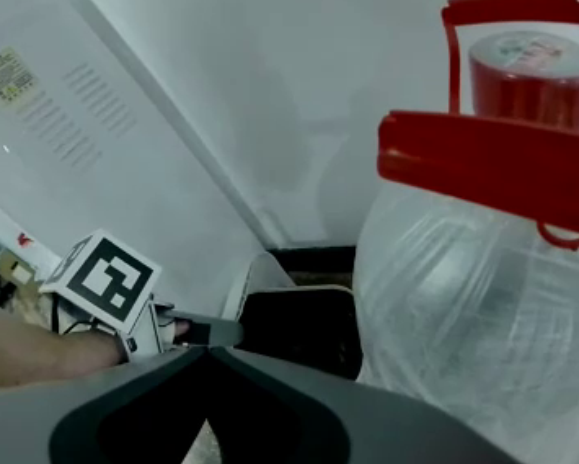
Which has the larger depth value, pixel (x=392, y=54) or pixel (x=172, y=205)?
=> pixel (x=172, y=205)
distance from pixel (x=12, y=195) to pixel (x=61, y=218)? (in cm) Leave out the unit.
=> 6.4
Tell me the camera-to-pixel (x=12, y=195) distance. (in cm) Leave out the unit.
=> 15.4
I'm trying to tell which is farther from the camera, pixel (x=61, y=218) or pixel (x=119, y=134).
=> pixel (x=119, y=134)
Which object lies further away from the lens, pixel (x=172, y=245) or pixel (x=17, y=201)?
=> pixel (x=172, y=245)
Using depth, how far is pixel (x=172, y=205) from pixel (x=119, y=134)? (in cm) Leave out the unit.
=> 13.6
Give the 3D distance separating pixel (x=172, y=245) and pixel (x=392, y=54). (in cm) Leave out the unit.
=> 39.2
